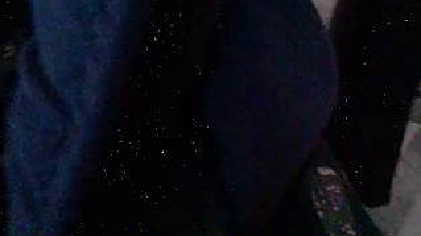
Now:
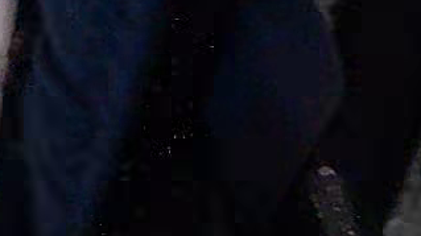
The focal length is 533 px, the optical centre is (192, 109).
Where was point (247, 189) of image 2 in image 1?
on the gripper
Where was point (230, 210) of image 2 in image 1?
on the gripper
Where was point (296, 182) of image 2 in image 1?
on the gripper
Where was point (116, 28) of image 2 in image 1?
on the gripper
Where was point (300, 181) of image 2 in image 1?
on the gripper
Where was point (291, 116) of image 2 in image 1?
on the gripper
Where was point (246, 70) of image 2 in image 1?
on the gripper
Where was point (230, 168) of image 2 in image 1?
on the gripper
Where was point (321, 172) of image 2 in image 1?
on the gripper
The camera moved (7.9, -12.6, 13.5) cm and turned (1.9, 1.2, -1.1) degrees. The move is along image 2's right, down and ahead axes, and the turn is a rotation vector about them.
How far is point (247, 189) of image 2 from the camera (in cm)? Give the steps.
Match in image 1: it moves with the camera, so can't triangulate
Estimated depth ~ 6.8 cm
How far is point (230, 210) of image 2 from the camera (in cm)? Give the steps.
Match in image 1: it moves with the camera, so can't triangulate
Estimated depth ~ 6.4 cm
